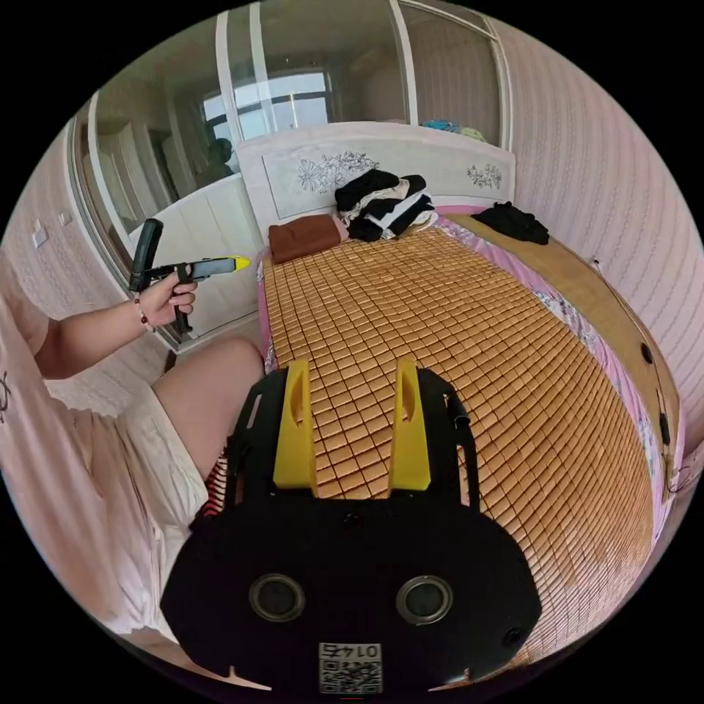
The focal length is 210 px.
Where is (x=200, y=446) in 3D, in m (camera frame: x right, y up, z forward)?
(-0.308, -0.173, 0.325)

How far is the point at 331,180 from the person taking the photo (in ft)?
2.666

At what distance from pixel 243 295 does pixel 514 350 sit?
159.2cm

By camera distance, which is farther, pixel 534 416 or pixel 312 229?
pixel 312 229

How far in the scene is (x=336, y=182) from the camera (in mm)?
823

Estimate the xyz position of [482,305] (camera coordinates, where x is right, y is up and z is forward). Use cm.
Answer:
(39.9, 17.0, 55.2)

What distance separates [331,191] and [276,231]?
361 mm

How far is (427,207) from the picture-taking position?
0.782 m

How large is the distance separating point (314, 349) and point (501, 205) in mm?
1765

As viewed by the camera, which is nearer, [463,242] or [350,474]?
[350,474]

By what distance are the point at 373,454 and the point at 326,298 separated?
0.459m

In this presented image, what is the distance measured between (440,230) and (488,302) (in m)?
0.599

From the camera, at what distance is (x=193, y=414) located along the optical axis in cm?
33.4

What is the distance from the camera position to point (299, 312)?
0.586 metres

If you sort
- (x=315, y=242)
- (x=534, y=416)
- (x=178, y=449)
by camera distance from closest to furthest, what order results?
(x=178, y=449)
(x=534, y=416)
(x=315, y=242)

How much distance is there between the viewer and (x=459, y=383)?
0.416 meters

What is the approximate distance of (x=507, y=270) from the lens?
674mm

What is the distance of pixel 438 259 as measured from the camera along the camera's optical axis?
719 mm

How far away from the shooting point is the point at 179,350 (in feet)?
4.715

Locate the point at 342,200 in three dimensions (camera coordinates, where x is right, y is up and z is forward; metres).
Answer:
(-0.049, 0.708, 0.756)

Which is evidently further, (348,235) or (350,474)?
(348,235)

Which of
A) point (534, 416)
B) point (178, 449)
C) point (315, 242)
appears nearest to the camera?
point (178, 449)

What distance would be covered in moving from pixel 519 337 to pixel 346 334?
494 mm
